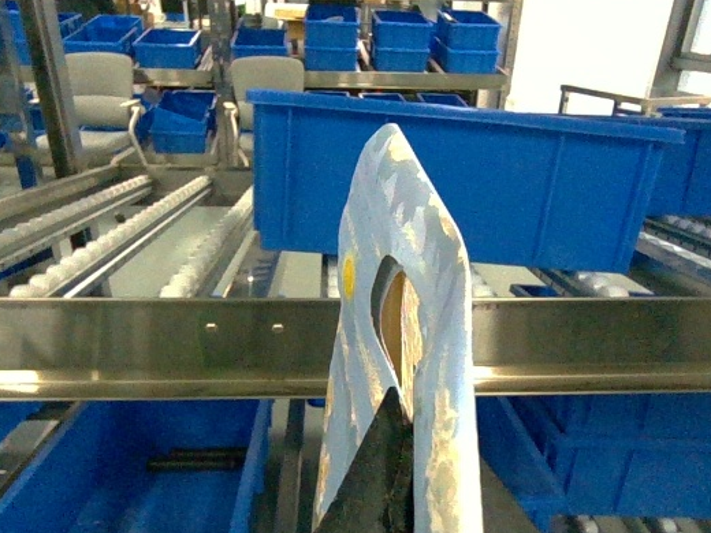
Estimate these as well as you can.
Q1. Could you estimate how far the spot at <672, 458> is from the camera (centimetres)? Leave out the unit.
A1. 93.3

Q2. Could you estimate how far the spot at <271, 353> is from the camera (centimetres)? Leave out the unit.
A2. 50.1

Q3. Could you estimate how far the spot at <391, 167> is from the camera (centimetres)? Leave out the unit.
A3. 11.1

